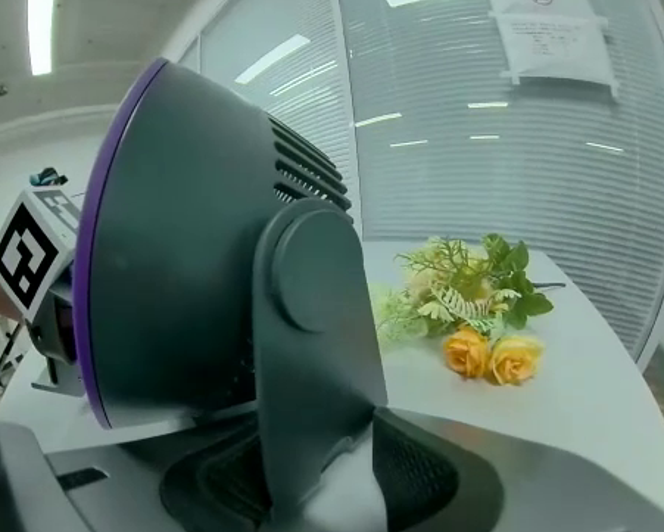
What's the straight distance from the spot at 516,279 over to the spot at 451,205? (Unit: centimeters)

55.8 centimeters

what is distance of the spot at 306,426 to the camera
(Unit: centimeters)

7.0 centimeters

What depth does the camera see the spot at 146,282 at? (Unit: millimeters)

47 millimeters

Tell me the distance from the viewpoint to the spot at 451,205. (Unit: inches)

26.5 inches

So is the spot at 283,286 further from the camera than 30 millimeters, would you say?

Yes

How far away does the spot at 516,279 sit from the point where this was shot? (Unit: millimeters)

193 millimeters

